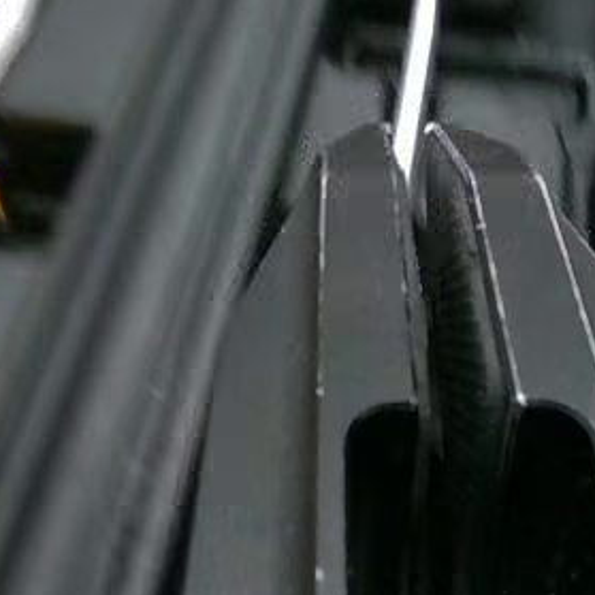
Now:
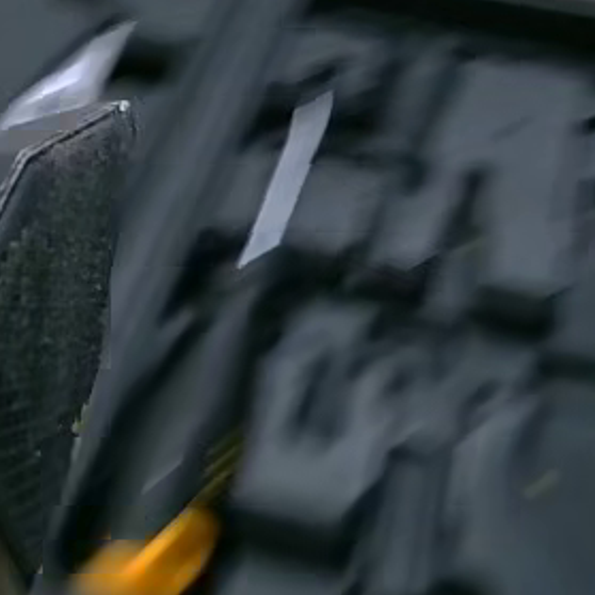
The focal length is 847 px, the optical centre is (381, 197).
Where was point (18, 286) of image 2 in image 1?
on the gripper
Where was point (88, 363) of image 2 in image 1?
on the gripper
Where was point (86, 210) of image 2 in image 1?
on the gripper
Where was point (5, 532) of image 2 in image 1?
on the gripper
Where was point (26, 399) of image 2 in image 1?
on the gripper
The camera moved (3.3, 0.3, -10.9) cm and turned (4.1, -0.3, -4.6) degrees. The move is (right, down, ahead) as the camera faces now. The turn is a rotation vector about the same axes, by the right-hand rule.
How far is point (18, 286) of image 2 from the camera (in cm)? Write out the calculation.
Same point in image 1: it moves with the camera, so can't triangulate
Depth ≈ 6.6 cm
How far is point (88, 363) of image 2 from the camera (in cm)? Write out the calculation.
Same point in image 1: it moves with the camera, so can't triangulate
Depth ≈ 8.5 cm
